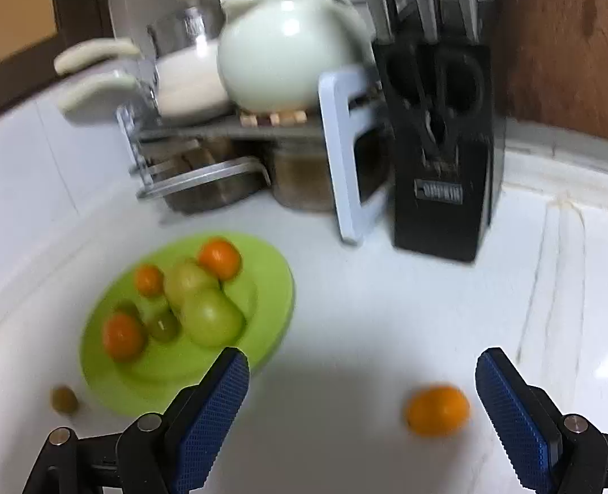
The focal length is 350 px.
- Check which of the loose orange at pixel x=437, y=409 and the point at x=239, y=457 is farther from the camera.
- The point at x=239, y=457
- Can you tell me whether the black knife block at pixel x=440, y=149 or the point at x=231, y=169 is closer to the camera?
- The black knife block at pixel x=440, y=149
- Depth to the wooden board at pixel x=600, y=6, please. Round it. Don't use digits.
- Nineteen centimetres
